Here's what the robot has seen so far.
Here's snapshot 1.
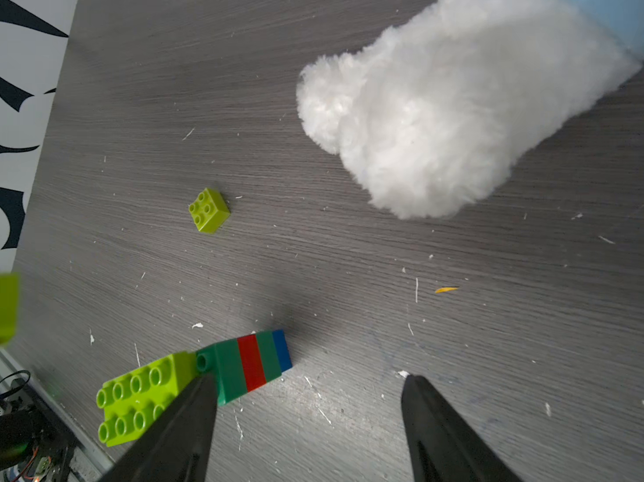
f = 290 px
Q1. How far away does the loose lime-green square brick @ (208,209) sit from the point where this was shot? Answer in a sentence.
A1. The depth at the loose lime-green square brick @ (208,209) is 312 mm.

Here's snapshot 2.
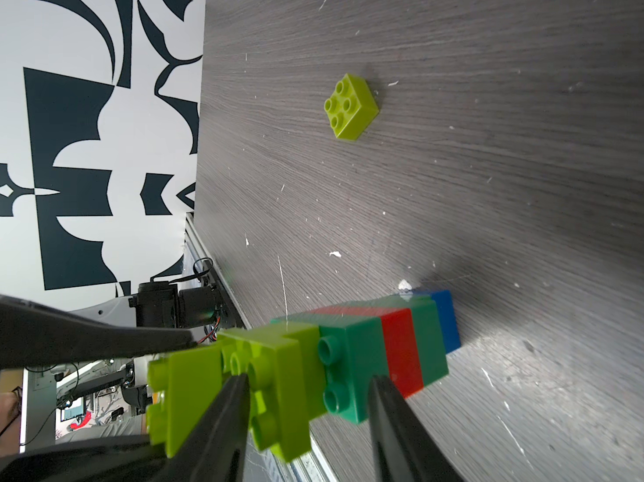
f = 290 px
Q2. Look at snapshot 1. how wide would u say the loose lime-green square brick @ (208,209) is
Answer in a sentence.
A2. For the loose lime-green square brick @ (208,209), the width is 41 mm.

